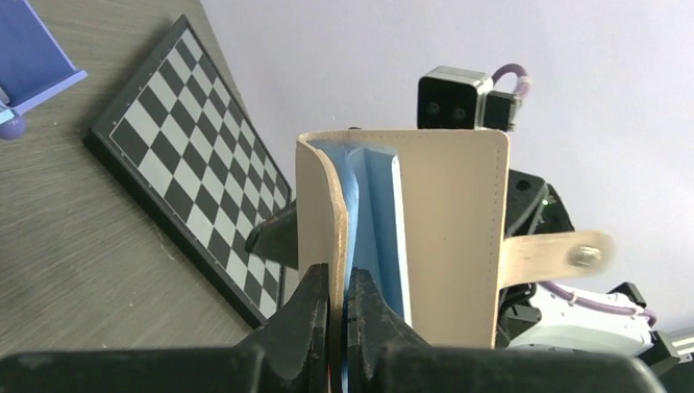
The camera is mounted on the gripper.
- Relative to the camera, is the spot at pixel (392, 205) farther off than the card holder at pixel (449, 228)? Reply YES or NO.
= NO
- Compute the norm of the vector from the card holder at pixel (449, 228) to the spot at pixel (352, 294). Give it in centimetres. Roughly is fine.
= 8
- Which object lies further away from the lens, the spot at pixel (352, 294) or the spot at pixel (496, 231)?
= spot at pixel (496, 231)
